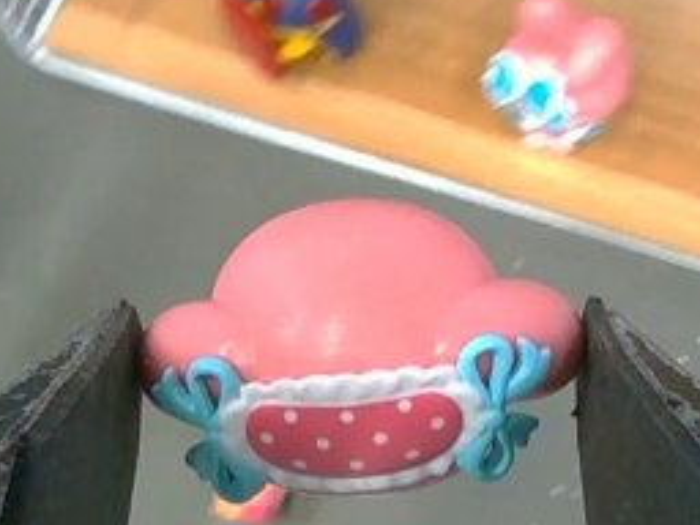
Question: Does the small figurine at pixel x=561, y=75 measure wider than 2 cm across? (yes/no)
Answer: yes

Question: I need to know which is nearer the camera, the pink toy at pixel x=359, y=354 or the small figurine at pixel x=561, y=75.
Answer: the pink toy

